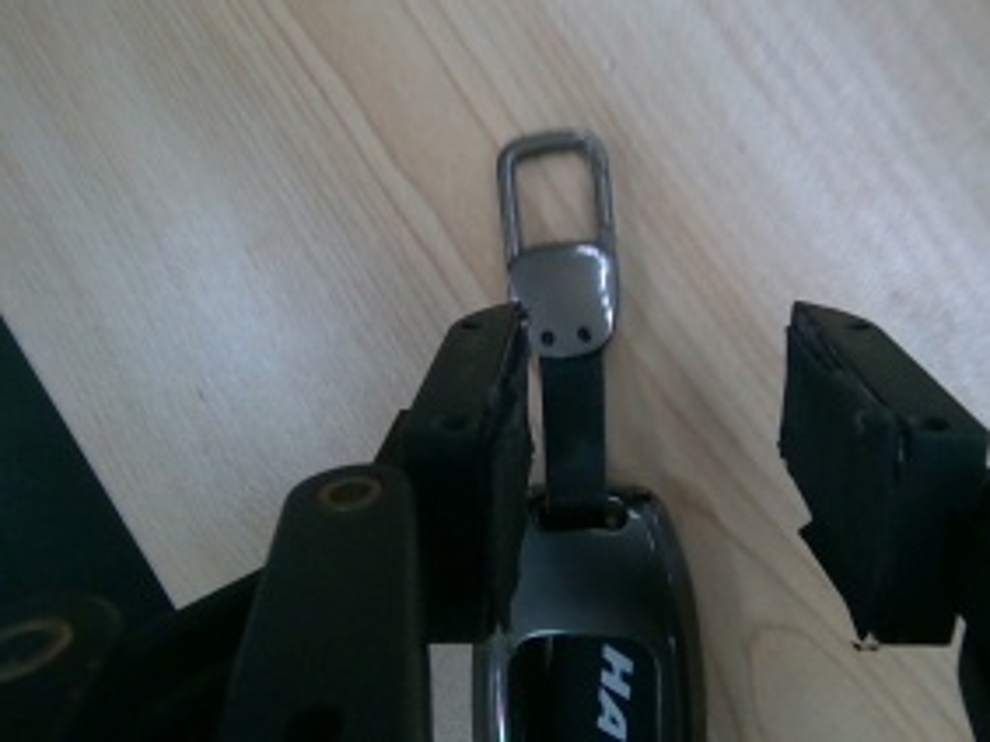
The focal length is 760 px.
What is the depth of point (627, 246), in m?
0.148
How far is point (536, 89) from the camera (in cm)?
15.0
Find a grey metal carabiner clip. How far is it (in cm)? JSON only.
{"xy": [561, 274], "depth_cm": 14.0}
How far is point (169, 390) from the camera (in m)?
0.156
